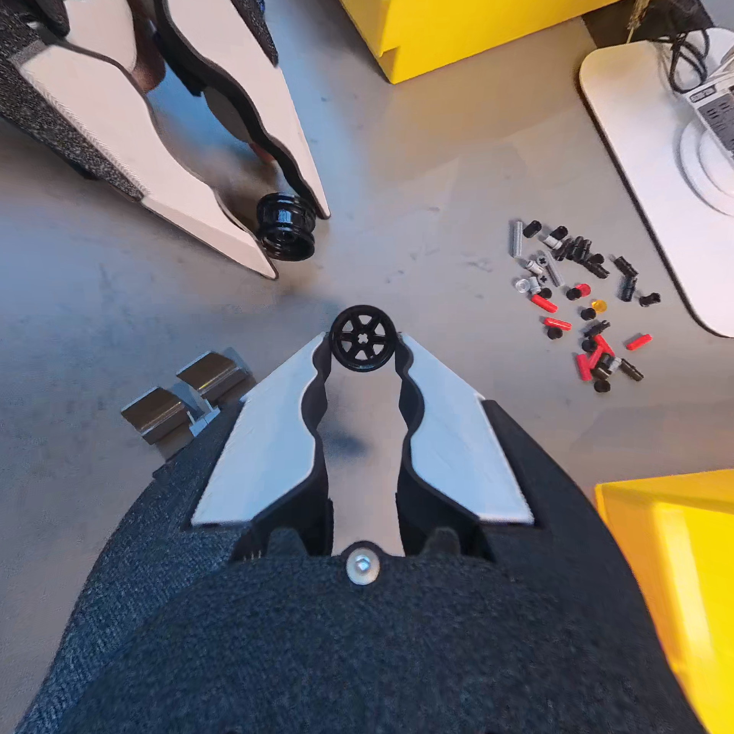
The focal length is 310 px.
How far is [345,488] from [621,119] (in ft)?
1.02

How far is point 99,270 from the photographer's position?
163 mm

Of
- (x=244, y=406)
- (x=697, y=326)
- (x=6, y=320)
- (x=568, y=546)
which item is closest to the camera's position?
(x=568, y=546)

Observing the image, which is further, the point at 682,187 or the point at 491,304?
the point at 682,187

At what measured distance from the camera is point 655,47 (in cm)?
23.2

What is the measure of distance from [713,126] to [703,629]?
307mm

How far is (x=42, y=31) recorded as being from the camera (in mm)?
98

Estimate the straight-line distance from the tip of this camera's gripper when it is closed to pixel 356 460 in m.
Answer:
0.07

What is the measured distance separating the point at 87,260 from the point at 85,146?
0.257 feet

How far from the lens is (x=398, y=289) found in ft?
0.60

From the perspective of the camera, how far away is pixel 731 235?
0.699 feet

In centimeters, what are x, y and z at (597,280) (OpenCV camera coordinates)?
(14.9, -5.6, 19.9)

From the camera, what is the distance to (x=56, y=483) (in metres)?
0.15

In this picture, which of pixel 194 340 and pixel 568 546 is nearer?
pixel 568 546

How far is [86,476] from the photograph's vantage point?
14.8 centimetres

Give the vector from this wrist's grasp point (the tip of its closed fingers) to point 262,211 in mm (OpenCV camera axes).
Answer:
(-53, -63, 2)

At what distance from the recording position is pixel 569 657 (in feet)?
0.14

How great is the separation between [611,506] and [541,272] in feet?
0.43

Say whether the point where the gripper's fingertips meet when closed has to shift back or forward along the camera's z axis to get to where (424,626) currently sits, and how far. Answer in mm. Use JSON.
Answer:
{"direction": "back", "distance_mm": 108}

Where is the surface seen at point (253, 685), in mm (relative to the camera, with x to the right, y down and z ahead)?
(-15, 41, 40)

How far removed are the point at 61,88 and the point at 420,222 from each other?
16.0 centimetres

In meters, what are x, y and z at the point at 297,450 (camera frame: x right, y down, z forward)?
(-0.017, 0.021, 0.077)

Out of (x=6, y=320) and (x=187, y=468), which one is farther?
(x=6, y=320)

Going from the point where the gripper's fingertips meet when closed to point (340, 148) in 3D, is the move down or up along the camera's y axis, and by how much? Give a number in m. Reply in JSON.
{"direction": "up", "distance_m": 0.121}

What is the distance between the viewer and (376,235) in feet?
0.61

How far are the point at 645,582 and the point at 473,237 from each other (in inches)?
7.47

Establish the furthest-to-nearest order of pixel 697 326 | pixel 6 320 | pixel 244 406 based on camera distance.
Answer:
1. pixel 697 326
2. pixel 6 320
3. pixel 244 406
